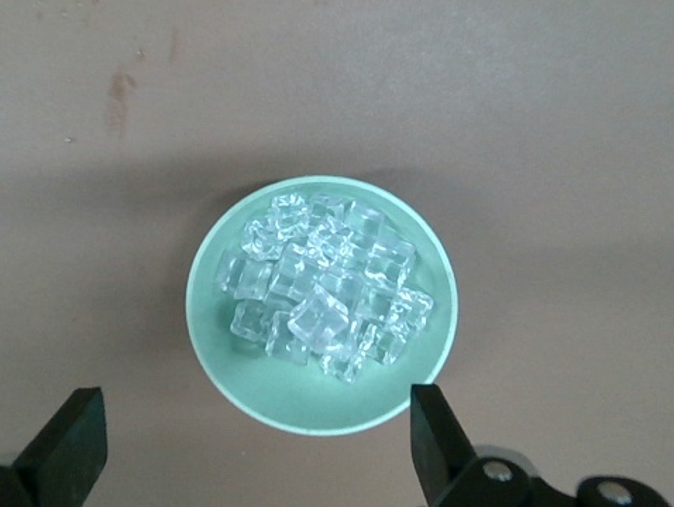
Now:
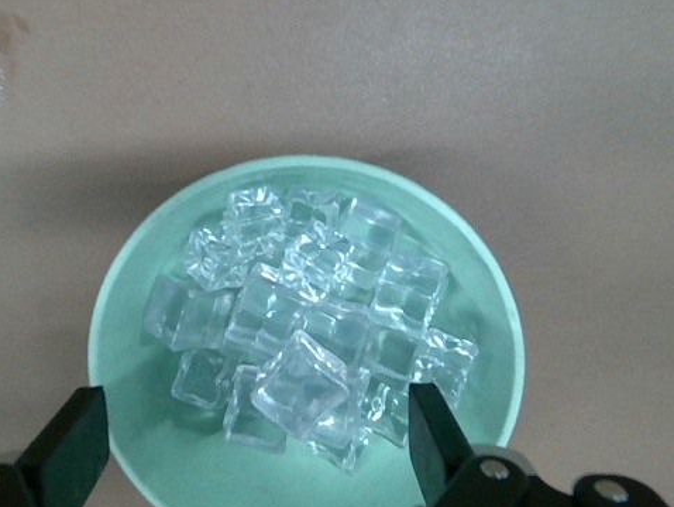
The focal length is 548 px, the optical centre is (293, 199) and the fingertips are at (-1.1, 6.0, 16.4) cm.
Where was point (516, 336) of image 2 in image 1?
[453, 295]
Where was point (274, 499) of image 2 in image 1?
[299, 398]
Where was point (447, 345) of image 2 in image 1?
[413, 298]
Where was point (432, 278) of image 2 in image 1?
[404, 255]
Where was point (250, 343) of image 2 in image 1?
[284, 295]
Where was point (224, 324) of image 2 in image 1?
[267, 284]
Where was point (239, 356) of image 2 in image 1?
[275, 306]
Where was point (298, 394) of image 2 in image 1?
[316, 325]
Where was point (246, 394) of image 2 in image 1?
[283, 323]
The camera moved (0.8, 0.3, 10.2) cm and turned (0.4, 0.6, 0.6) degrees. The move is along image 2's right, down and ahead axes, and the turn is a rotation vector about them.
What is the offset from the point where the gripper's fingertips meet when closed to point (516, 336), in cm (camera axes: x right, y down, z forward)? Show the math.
Match in image 1: (453, 295)
Lens distortion: small
Without the rotation = (453, 295) rotated by (-0.4, -0.6, -0.6) degrees = (448, 297)
Parallax in x = 448 - 516 = -68 px
Pixels from centre = 448 - 293 = 155 px
Depth = (focal length * move right - pixels from centre * move ahead) / parallax = (548 * 0.8 - 155 * 10.2) / (-68) = (438.4 - 1581) / (-68) = -1142.6 / (-68) = 16.8 cm
Right of the camera = (x - centre x) * depth / focal length = (516 - 293) * 16.8 / 548 = 6.8 cm
Down from the camera = (y - centre y) * depth / focal length = (336 - 199) * 16.8 / 548 = 4.2 cm
Offset = (right, down, depth) - fingertips = (6.8, 4.2, 16.8) - (-1.1, 6.0, 16.4) = (7.9, -1.8, 0.4) cm
Would closing now pinch that exact spot? no
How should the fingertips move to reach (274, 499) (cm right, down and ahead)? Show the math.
Match in image 1: (299, 398)
Lens distortion: small
Without the rotation = (299, 398) rotated by (-0.4, -0.6, -0.6) degrees = (295, 402)
Parallax in y = 402 - 499 = -97 px
Pixels from centre = 402 - 199 = 203 px
Depth = (focal length * move down - pixels from centre * move ahead) / parallax = (548 * 0.3 - 203 * 10.2) / (-97) = (164.4 - 2070.6) / (-97) = -1906.2 / (-97) = 19.7 cm
Right of the camera = (x - centre x) * depth / focal length = (274 - 293) * 19.7 / 548 = -0.7 cm
Down from the camera = (y - centre y) * depth / focal length = (499 - 199) * 19.7 / 548 = 10.8 cm
Offset = (right, down, depth) - fingertips = (-0.7, 10.8, 19.7) - (-1.1, 6.0, 16.4) = (0.4, 4.8, 3.3) cm
Would closing now pinch that exact spot? no
